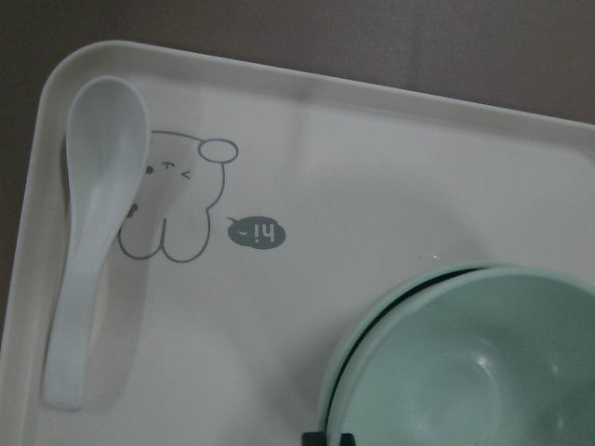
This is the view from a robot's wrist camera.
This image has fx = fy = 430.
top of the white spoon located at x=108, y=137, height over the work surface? about 2 centimetres
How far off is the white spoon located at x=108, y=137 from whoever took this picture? about 19 centimetres
